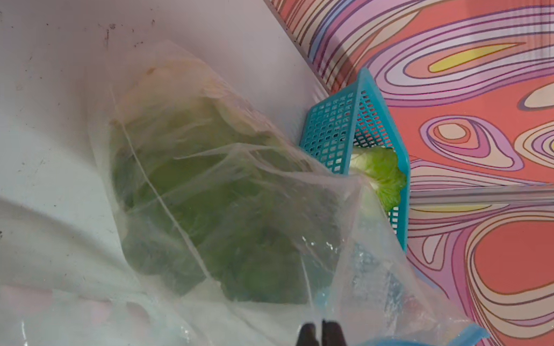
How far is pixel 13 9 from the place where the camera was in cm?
25.6

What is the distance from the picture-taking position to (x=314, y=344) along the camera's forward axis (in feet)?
0.28

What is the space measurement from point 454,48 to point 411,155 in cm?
32.4

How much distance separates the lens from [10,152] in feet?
0.83

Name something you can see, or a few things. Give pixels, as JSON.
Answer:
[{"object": "whole zip-top bag", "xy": [278, 183]}]

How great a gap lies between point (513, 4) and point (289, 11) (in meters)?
0.33

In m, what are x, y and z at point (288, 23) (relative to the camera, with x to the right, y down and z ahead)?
(0.020, -0.230, 0.572)

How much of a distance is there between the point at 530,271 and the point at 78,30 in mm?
930

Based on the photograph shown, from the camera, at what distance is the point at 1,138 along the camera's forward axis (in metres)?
0.25

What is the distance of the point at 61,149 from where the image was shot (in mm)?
278

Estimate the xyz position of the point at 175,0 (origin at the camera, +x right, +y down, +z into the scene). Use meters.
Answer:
(-0.102, -0.167, 0.371)

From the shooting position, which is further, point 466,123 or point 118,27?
point 466,123

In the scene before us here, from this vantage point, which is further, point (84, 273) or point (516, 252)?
point (516, 252)

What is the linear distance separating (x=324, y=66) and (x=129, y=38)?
0.39 m

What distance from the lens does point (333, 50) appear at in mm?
602

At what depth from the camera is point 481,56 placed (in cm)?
54.7

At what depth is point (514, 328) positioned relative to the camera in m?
0.75

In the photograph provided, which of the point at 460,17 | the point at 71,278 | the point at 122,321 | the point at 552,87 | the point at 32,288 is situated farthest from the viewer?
the point at 552,87
